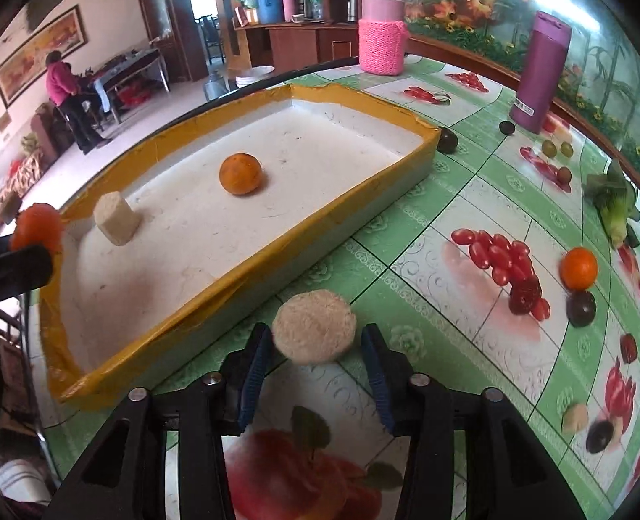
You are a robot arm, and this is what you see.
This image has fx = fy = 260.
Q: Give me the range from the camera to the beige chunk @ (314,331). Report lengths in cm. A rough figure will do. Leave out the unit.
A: 10
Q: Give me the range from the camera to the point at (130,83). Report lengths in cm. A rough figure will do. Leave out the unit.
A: 231
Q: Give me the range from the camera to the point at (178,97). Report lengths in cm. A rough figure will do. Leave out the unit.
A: 230
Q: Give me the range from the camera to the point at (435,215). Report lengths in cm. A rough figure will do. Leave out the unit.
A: 17
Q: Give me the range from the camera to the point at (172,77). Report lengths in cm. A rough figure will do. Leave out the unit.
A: 272
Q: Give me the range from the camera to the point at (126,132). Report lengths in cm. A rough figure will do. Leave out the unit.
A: 198
